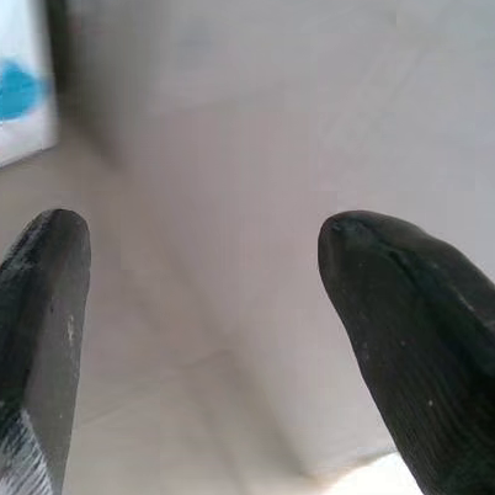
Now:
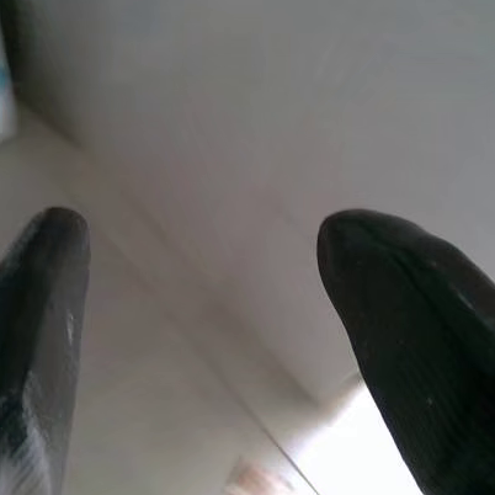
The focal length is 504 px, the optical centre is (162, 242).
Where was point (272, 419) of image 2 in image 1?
[258, 485]
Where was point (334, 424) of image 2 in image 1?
out of view
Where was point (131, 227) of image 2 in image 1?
[150, 258]
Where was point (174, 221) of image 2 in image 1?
[194, 261]
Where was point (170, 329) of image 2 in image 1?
[171, 370]
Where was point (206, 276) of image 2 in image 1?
[217, 323]
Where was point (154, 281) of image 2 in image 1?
[164, 318]
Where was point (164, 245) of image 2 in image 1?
[180, 283]
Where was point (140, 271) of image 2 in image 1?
[152, 305]
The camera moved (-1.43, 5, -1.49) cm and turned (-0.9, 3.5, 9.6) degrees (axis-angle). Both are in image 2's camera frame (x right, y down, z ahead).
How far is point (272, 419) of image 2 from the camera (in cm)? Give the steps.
Match in image 1: (258, 485)
Lens distortion: small
With the camera's turn undone = (258, 485) rotated by (0.9, -3.5, -9.6) degrees = (264, 456)
Parallax in y = 456 - 419 = 37 px
Pixels from centre = 456 - 242 = 214 px
Depth = (focal length * move down - pixels from centre * move ahead) / parallax = (504 * 5 - 214 * (-1.49)) / 37 = (2520 - (-318.86)) / 37 = 2838.86 / 37 = 76.7 cm
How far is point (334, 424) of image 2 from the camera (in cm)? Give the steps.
Match in image 1: out of view, so can't triangulate
Depth by eye ~ 75.5 cm
